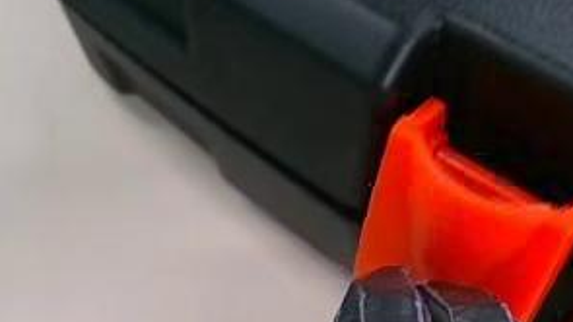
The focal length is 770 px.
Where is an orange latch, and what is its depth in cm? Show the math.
Pixel: (445, 220)
Endpoints: (377, 177), (555, 276)
Apparent size = √((555 - 377)² + (276 - 177)²) = 204 px
Physical size ≈ 2.8 cm
Depth = focal length × physical size / apparent size = 770 × 2.8 / 204 = 10.6 cm
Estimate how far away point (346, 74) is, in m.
0.11
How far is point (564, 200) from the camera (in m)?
0.11
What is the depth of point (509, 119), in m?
0.11
